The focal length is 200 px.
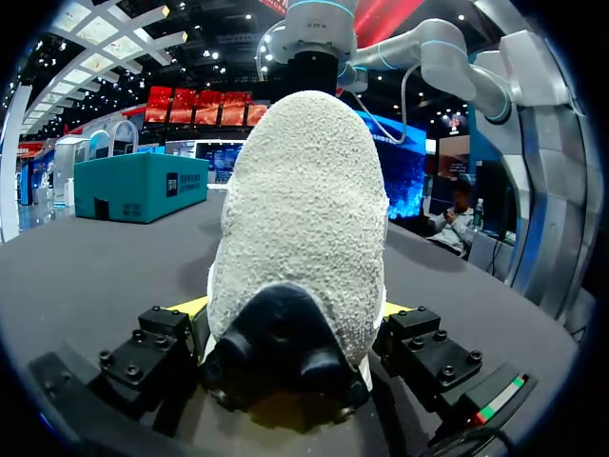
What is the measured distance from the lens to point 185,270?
0.604ft

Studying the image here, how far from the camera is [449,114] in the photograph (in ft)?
11.248

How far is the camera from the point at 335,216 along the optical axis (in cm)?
5.7

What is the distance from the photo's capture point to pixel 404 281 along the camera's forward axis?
0.682 feet

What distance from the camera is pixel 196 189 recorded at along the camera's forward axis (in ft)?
1.825

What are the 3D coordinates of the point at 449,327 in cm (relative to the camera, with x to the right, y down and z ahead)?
(13.0, 8.5, 12.0)

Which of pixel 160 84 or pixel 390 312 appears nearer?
pixel 390 312

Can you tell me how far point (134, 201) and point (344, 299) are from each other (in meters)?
0.423

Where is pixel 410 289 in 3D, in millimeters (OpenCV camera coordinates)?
(122, 67, 187)

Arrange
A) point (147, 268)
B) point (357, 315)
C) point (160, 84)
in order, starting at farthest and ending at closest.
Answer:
point (160, 84), point (147, 268), point (357, 315)

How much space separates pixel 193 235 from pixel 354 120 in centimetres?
30.2

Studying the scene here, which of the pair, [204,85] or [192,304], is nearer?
[192,304]

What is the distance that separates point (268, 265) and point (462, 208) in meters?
2.051

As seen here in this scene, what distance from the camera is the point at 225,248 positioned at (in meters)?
0.062

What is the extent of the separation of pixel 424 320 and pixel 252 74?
6.132 m

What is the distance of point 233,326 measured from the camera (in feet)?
0.171

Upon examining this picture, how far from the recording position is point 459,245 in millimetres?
1342

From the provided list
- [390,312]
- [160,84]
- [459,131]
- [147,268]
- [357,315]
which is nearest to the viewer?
[357,315]

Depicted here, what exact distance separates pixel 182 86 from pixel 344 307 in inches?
259.71

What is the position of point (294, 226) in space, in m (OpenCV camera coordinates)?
(-0.001, -0.001, 0.057)

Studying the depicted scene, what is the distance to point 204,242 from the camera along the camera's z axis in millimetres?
270

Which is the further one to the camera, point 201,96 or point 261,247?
point 201,96

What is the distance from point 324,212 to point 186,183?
53.4cm
